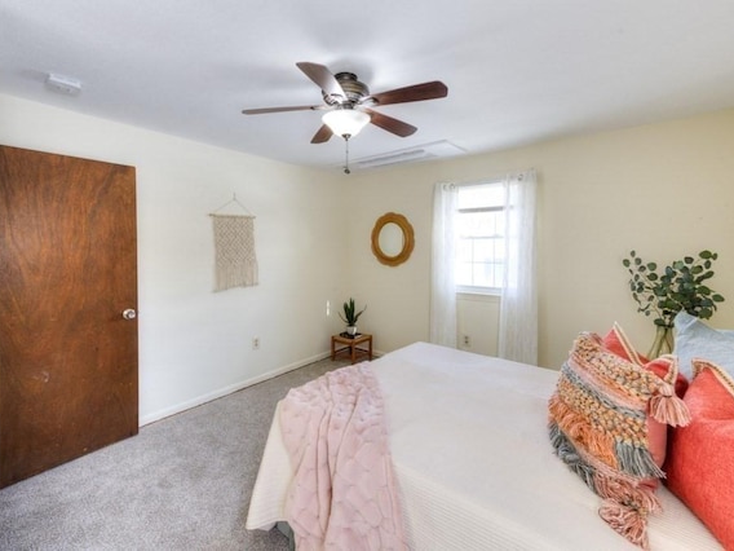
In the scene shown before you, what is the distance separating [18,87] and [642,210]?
4.43 meters

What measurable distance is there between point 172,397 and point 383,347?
2.47m

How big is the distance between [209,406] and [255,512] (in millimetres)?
1810

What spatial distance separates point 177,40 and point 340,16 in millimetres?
788

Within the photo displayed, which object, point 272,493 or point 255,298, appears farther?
point 255,298

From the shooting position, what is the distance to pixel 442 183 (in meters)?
3.88

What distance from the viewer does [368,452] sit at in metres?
1.41

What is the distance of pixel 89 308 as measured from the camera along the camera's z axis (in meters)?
2.33

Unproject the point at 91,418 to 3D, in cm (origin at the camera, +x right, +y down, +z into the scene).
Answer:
(-195, 100, 235)

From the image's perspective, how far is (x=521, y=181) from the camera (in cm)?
336

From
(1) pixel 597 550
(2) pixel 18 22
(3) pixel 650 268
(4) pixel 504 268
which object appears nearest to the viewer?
(1) pixel 597 550

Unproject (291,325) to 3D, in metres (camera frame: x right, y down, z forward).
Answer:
(-0.90, 0.59, 4.04)

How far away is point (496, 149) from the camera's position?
348 centimetres

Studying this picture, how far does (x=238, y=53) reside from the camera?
5.56 feet

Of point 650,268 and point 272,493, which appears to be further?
point 650,268

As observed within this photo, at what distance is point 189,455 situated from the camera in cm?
235

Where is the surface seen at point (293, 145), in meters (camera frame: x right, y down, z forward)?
(-0.69, -1.22, 3.22)

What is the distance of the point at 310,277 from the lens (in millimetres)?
4272

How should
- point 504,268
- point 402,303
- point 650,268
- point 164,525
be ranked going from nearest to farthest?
point 164,525
point 650,268
point 504,268
point 402,303

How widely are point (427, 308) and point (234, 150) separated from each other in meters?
2.67

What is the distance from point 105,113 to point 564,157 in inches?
147

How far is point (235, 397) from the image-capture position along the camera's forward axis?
10.8 ft

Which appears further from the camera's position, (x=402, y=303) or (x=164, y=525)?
(x=402, y=303)
